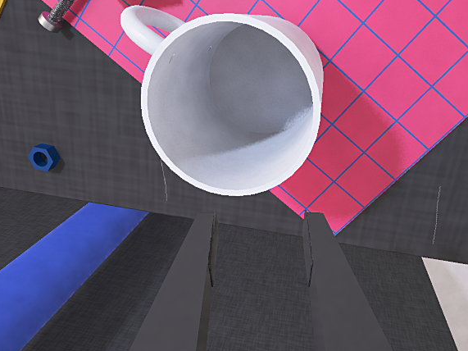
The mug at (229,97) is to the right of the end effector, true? No
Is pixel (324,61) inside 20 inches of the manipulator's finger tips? Yes
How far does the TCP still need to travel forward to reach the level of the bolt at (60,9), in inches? The along-axis distance from the fingertips to the bolt at (60,9) works out to 7.7 inches.
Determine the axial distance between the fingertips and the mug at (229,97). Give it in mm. Along where the gripper points, the separation between its tips and the mug at (229,97) is 163 millimetres.
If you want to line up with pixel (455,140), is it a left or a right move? Relative to my fingers, pixel (455,140) is on my right.
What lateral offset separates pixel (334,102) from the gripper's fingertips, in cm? The arm's lateral step to align the jaws with pixel (334,102) is 5.2 centimetres right.
